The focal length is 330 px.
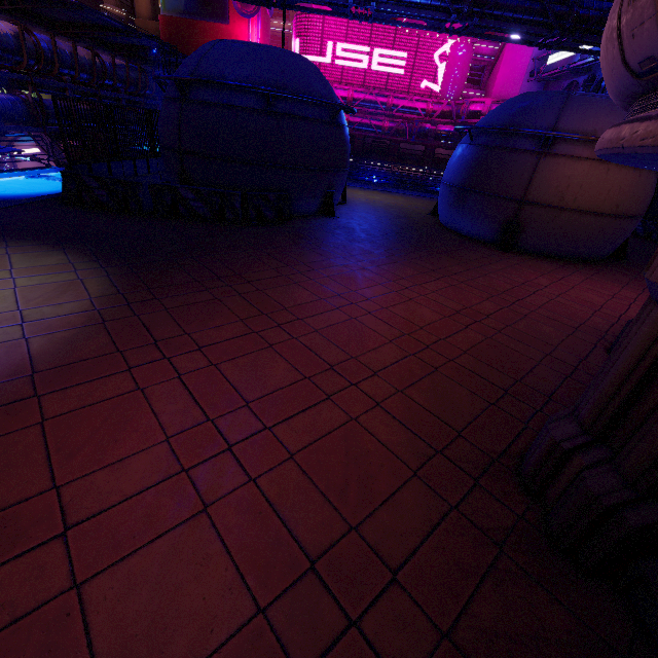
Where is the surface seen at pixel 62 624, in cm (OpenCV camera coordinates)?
(-165, 182, 203)

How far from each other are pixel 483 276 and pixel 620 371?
706cm

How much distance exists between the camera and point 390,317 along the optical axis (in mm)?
6227

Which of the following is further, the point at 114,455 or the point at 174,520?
the point at 114,455

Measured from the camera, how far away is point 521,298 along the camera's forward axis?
799cm

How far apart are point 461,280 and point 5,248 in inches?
402

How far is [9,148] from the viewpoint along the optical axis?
63.0 ft

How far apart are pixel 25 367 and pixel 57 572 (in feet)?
8.73

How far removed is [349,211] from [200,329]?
37.6 ft

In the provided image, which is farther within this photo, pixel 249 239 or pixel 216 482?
pixel 249 239

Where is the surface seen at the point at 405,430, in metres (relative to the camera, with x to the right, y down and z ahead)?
(0.88, 1.17, 3.79)

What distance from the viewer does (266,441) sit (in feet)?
11.2

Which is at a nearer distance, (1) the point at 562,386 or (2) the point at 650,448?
(2) the point at 650,448

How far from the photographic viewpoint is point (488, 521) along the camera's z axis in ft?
9.71

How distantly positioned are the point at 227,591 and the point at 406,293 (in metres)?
6.19

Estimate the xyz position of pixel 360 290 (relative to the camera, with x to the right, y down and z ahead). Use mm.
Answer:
(682, -839, 7156)

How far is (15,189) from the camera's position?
439 inches

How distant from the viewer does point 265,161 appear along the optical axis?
431 inches

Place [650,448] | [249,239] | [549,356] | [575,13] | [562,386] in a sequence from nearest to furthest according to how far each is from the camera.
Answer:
[650,448] < [562,386] < [549,356] < [249,239] < [575,13]

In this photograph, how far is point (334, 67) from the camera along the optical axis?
40.7 metres

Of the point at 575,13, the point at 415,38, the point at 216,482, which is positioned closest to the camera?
the point at 216,482

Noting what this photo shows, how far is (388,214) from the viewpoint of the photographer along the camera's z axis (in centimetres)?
1538

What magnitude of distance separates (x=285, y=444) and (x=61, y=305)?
4380 mm
